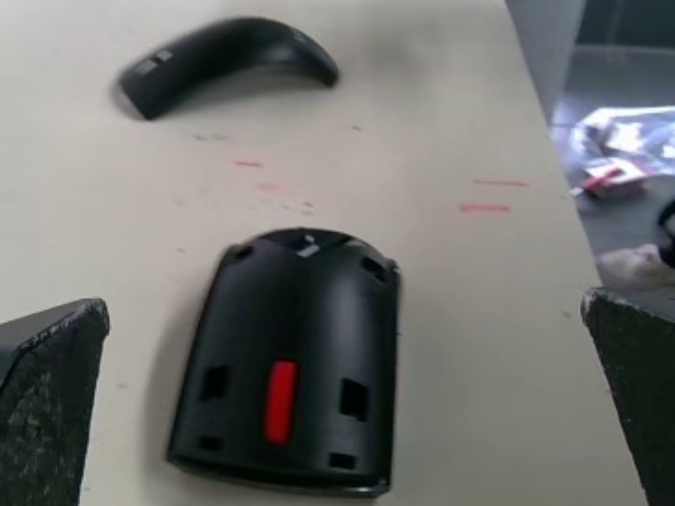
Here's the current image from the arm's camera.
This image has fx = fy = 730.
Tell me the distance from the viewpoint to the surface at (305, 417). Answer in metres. 0.18 metres
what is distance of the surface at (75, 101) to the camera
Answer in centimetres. 36 centimetres
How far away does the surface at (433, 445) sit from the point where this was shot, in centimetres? 20 centimetres
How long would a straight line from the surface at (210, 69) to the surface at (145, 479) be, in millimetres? 225 millimetres
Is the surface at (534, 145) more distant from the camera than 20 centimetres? yes
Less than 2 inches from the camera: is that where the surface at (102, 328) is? no
